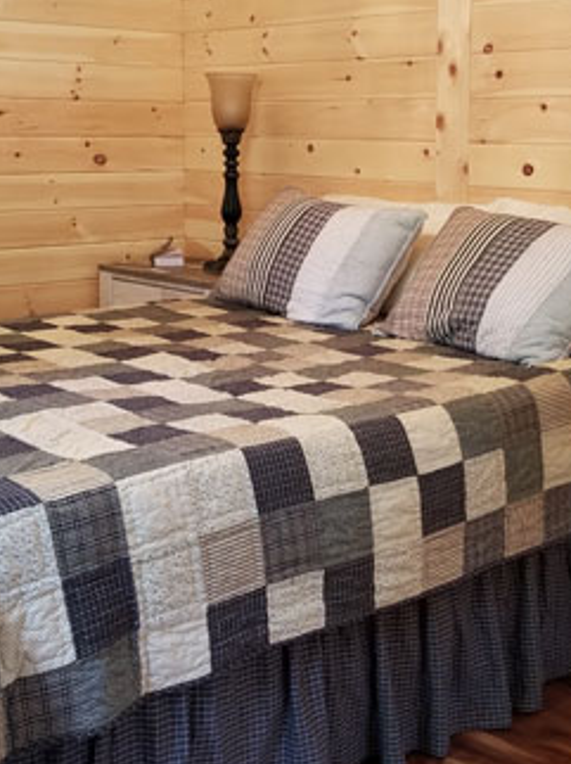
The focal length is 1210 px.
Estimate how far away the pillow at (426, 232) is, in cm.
314.7
